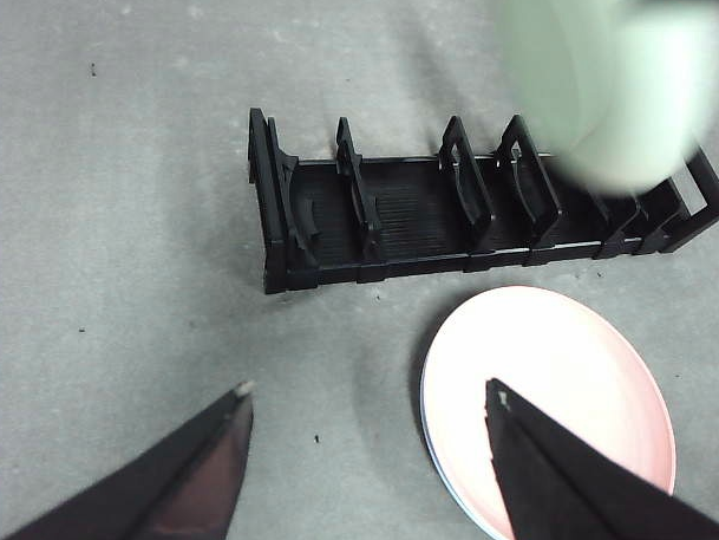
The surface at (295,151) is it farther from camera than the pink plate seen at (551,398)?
yes
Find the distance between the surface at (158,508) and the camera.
8.0 cm
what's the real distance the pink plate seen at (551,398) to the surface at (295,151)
30.6 cm
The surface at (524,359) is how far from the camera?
43.7 cm
